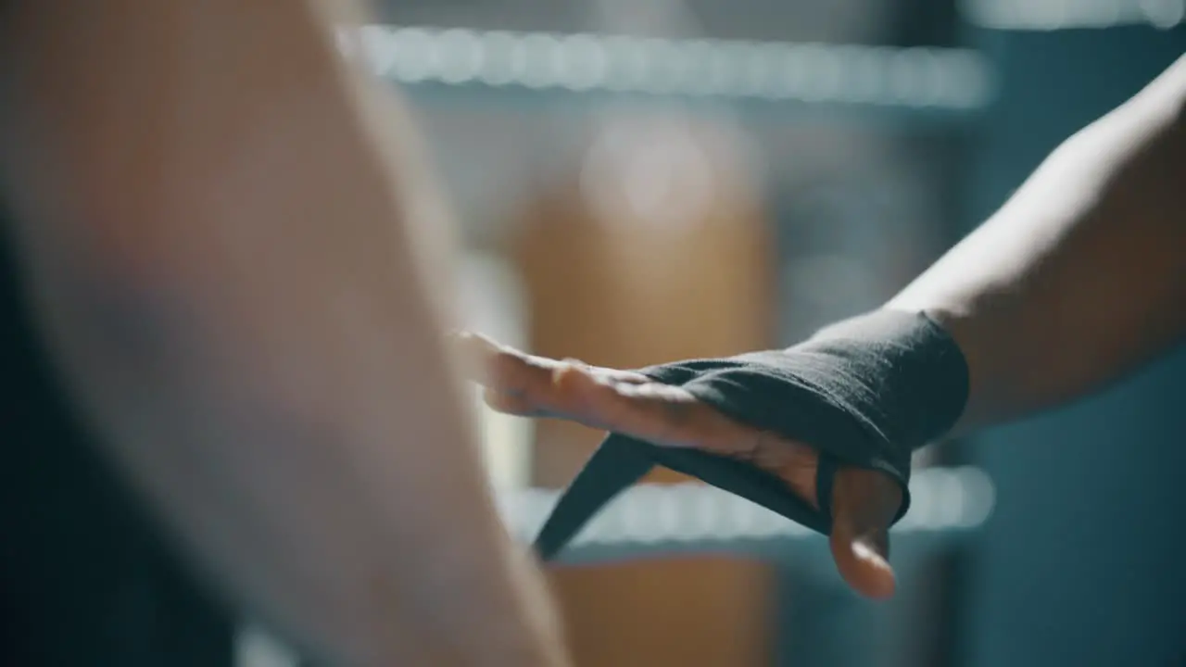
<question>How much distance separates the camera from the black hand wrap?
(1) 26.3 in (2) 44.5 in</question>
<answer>(1) 26.3 in</answer>
